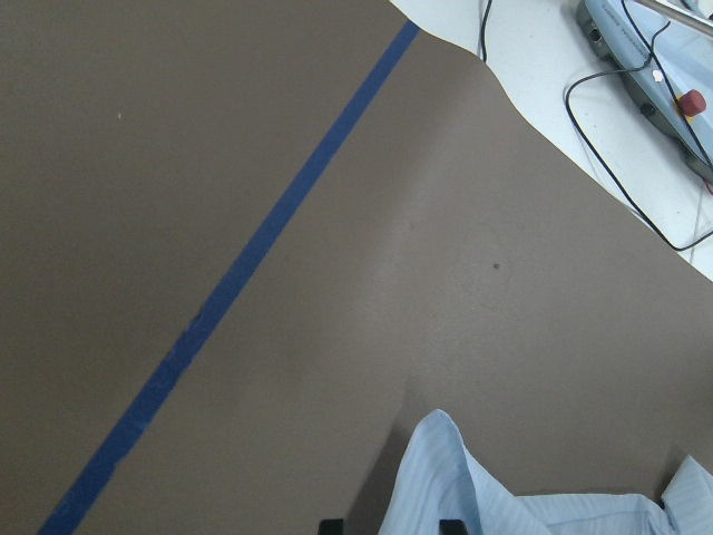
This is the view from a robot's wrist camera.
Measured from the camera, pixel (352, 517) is 9 inches away.
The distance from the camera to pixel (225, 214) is 9 inches.
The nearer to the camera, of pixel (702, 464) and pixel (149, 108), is pixel (149, 108).
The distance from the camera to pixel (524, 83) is 21 inches.
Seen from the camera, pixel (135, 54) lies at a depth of 10 inches.
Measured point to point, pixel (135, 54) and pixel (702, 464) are 16 inches apart.
